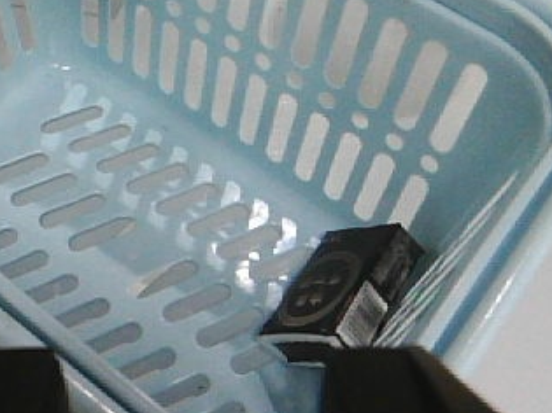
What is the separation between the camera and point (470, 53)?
0.354 meters

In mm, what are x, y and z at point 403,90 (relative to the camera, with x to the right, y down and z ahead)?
(55, -51, 385)

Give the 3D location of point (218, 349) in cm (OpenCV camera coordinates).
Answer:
(-2.9, 7.2, 43.6)

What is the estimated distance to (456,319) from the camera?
26.4 cm

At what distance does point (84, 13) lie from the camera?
1.591 feet

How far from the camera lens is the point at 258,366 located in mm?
435

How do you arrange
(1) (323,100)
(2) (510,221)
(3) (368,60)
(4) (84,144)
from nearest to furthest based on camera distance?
1. (2) (510,221)
2. (3) (368,60)
3. (1) (323,100)
4. (4) (84,144)

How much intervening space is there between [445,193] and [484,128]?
0.047 m

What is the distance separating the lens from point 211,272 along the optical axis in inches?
18.07

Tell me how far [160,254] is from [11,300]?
0.213 meters

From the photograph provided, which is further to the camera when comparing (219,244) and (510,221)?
(219,244)

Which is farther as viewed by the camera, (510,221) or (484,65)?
(484,65)

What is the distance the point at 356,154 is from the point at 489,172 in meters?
0.086

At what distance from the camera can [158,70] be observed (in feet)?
1.583

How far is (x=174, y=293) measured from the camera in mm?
449

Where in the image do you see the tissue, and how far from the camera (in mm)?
(346, 289), 406 mm

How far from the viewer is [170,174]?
1.604ft

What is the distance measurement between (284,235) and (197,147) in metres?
0.074
